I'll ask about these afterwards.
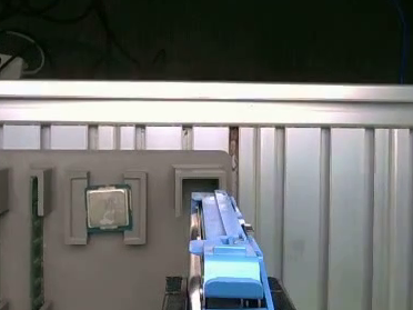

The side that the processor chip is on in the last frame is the left.
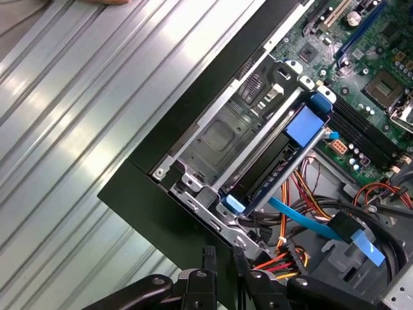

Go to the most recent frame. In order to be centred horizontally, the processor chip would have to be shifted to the left.
